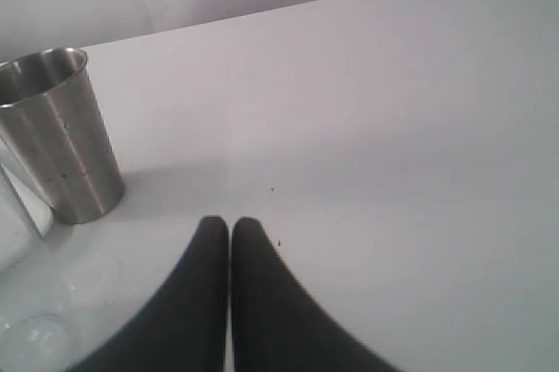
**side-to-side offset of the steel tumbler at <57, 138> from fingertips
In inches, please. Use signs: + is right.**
-5.0

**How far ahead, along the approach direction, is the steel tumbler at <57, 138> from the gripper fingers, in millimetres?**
279

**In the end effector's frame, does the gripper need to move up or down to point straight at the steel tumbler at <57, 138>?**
down

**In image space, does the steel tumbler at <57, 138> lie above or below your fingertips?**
above

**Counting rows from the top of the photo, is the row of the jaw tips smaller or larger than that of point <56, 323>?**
smaller

